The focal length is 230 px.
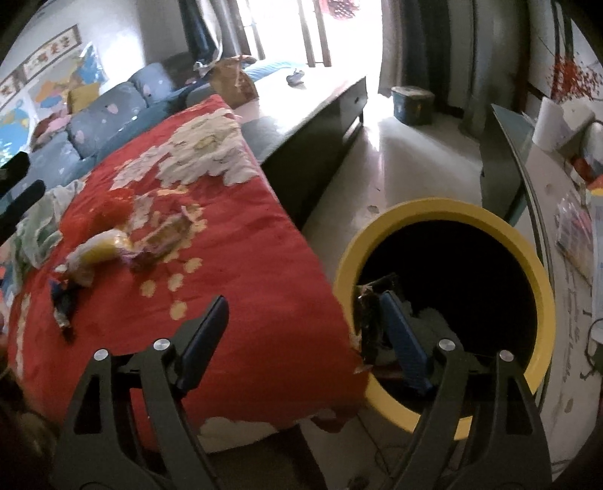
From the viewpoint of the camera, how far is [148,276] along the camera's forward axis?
0.18 metres

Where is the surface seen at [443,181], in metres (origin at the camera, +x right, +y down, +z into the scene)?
(0.734, -0.303, 1.015)

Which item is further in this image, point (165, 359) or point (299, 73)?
point (299, 73)

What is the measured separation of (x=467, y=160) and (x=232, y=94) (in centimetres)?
134.3

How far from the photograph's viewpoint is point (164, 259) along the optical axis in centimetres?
19.1

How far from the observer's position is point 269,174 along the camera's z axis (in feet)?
1.95

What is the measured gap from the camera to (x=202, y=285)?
0.544ft

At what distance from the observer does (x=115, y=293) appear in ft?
0.58

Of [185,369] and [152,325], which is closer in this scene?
[185,369]

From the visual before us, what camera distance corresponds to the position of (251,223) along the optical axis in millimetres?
196

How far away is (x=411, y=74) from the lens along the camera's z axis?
131.1cm

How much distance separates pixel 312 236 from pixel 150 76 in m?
2.82

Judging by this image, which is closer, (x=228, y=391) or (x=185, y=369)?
(x=185, y=369)

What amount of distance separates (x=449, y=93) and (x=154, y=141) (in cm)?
198.3

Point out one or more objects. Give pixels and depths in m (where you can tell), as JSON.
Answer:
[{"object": "dark wrapper", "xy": [371, 324]}, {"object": "yellow bin", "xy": [445, 211], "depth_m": 0.251}]

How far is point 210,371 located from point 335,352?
0.08 meters

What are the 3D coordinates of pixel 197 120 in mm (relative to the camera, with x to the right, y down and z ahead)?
(-240, -277, 447)

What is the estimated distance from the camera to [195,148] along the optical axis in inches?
12.63
